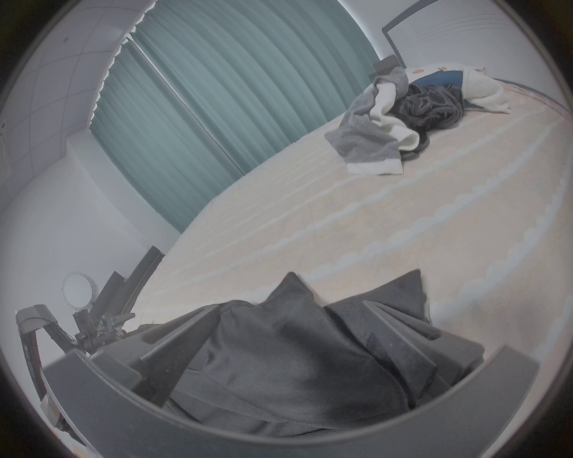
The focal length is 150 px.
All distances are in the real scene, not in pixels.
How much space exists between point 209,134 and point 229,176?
1.635ft

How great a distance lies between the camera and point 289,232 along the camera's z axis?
249mm

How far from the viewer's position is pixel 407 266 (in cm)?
11.0

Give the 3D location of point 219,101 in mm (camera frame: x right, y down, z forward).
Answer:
(-638, -1212, 1139)

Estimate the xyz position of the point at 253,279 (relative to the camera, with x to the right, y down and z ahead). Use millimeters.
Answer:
(-47, 73, 217)

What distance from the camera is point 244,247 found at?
11.96 inches

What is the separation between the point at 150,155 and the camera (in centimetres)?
147.3

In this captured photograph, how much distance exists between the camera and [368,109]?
19.6 centimetres

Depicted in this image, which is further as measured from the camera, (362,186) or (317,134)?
(317,134)

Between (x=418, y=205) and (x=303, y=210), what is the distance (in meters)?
0.18

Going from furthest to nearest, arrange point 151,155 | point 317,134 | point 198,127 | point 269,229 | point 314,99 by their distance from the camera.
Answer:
point 151,155, point 198,127, point 314,99, point 317,134, point 269,229

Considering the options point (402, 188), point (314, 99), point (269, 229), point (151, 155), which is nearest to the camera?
point (402, 188)

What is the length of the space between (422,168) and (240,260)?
332 millimetres

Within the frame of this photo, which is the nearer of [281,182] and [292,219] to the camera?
[292,219]

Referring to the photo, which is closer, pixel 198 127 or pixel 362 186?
pixel 362 186

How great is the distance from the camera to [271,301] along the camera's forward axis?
149 millimetres

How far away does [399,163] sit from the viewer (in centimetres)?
18.8

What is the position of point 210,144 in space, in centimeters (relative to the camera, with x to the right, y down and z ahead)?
(-80.4, -90.9, 142.4)

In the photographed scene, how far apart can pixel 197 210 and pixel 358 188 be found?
7.536 feet

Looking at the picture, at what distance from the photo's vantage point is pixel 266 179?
0.64 m

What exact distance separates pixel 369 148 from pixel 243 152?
1.54 metres

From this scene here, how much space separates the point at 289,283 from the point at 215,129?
5.704 ft

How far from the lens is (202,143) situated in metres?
1.42
